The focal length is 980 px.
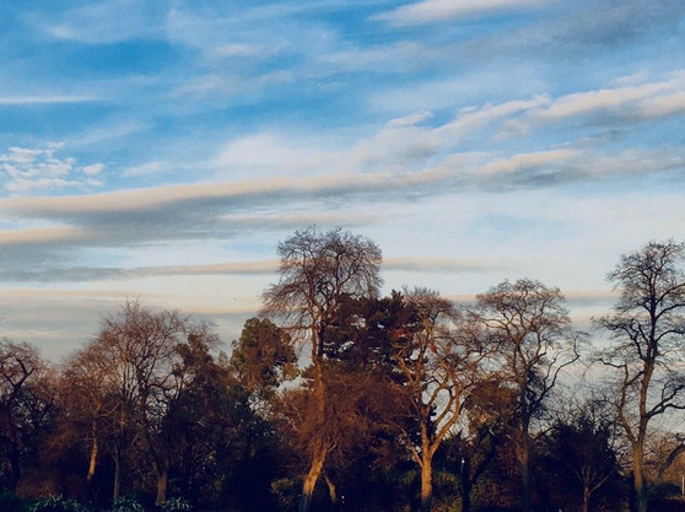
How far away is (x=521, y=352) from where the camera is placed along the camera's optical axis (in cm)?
5187

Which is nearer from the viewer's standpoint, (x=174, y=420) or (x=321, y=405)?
(x=321, y=405)

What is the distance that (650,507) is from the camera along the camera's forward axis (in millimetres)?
49956

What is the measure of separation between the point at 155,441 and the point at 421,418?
13558 mm

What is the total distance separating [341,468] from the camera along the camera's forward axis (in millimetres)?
50293

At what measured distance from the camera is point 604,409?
53.7m

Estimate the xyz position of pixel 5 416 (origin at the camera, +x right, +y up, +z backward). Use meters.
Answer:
(-20.25, -9.64, -56.74)

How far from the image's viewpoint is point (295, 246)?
41017 mm

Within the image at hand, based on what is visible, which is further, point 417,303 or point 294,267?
point 417,303

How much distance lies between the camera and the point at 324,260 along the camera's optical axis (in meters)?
40.6

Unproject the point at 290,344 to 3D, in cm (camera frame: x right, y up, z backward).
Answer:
(-229, -389, -4300)

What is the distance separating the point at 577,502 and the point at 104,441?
26.7 m

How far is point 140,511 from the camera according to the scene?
29.6m

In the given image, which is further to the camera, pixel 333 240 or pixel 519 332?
pixel 519 332

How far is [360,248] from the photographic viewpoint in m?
41.2

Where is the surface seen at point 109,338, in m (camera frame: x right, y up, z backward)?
(-11.56, -4.07, -47.83)

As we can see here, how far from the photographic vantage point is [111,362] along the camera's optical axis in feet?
157

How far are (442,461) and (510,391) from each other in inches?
240

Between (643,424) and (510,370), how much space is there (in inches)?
346

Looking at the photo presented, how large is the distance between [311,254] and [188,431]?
1476 cm

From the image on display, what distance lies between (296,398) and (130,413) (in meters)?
9.25
